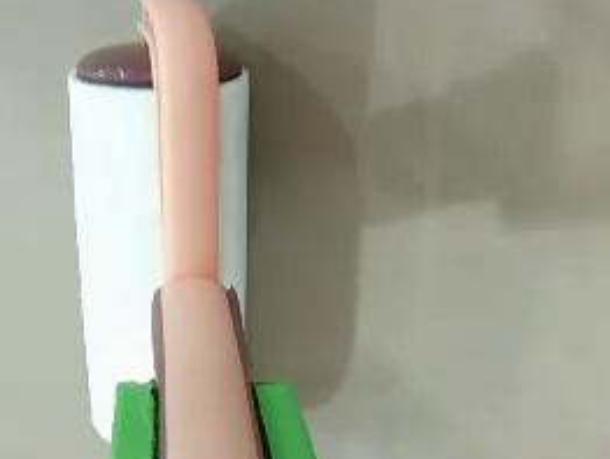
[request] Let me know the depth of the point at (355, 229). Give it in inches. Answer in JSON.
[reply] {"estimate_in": 8.7}
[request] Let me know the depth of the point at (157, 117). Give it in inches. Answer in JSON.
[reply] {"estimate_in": 7.5}
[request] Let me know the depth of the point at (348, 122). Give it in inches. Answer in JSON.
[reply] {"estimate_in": 8.3}
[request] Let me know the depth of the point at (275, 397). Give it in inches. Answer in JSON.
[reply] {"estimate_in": 6.0}
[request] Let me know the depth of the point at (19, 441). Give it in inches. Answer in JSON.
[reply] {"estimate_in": 12.9}
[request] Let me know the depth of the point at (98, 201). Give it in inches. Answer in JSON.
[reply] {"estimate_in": 8.1}
